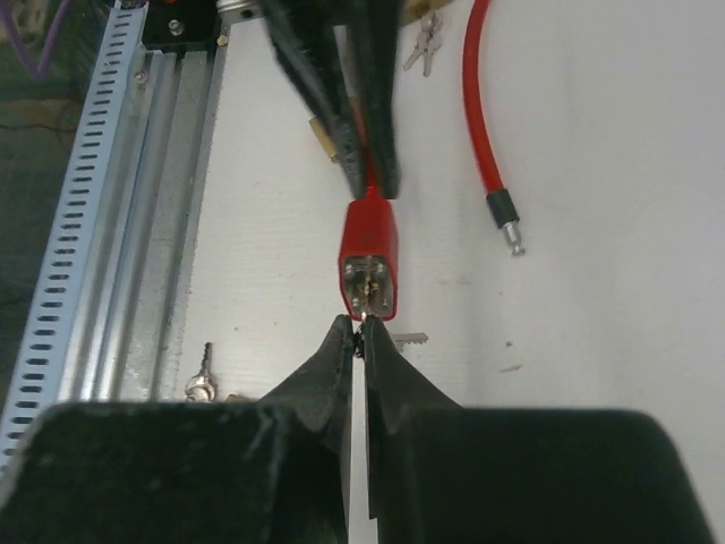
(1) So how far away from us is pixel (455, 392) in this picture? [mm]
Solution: 291 mm
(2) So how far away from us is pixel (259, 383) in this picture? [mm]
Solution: 305 mm
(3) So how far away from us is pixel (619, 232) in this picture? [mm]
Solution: 312 mm
